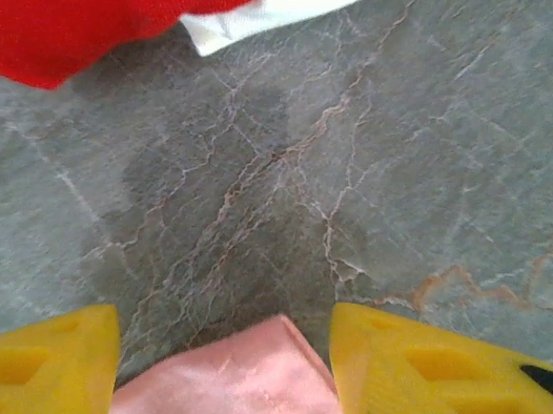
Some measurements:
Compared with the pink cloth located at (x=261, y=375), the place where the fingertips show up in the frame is higher.
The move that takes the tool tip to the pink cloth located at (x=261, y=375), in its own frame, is 1 cm to the right, 2 cm down and 0 cm forward.
